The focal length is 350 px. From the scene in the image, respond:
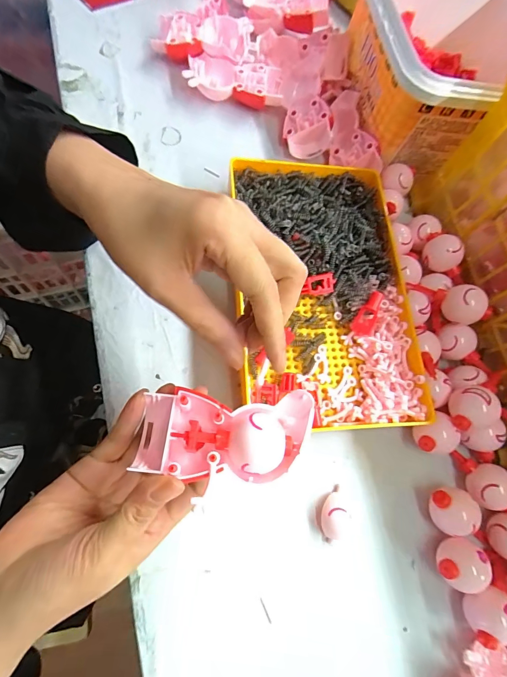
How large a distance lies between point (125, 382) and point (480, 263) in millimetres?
328

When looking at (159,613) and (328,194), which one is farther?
(328,194)

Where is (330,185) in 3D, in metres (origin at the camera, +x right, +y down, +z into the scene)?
(0.074, -0.147, 0.336)

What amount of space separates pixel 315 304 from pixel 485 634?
26.8cm

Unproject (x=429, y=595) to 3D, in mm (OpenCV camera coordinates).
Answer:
(134, 195, 264)

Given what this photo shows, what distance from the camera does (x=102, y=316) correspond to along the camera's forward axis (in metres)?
0.287

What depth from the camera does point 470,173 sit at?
1.088ft

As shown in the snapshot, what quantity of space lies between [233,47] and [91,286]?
0.974ft

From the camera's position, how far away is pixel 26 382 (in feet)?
0.972

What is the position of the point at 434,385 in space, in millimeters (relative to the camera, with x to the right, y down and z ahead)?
(151, 39, 290)

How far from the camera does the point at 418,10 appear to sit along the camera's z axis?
39.7 centimetres

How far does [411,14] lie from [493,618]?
1.938ft

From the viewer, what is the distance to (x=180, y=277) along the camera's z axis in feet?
0.579

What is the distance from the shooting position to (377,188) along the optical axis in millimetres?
339

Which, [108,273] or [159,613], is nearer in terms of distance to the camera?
[159,613]

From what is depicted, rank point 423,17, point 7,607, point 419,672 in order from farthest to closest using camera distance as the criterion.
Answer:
point 423,17
point 419,672
point 7,607

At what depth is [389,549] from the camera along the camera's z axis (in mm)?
271

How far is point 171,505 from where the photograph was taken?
0.217 m

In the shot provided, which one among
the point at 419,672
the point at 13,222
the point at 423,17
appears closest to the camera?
the point at 419,672

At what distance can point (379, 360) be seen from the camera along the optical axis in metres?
0.290

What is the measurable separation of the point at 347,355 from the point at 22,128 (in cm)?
27.8

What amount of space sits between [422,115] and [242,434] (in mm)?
325

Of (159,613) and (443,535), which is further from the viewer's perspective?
(443,535)
